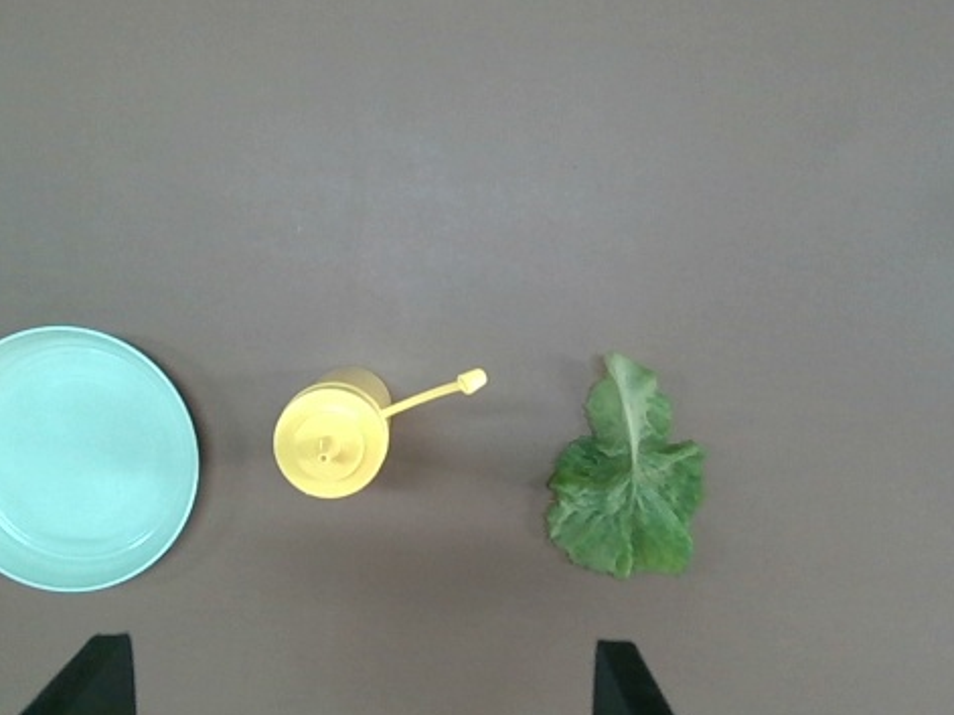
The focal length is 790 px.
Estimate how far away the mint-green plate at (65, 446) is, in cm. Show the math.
Actual span ≈ 19.7 cm
Edges: (64, 327), (64, 590)
Span in pixels = 590 - 327 = 263 px
Distance from the camera = focal length * actual span / span in pixels = 790 * 19.7 / 263 = 59.2 cm
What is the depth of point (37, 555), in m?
0.59
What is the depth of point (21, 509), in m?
0.60
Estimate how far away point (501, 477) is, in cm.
59.8
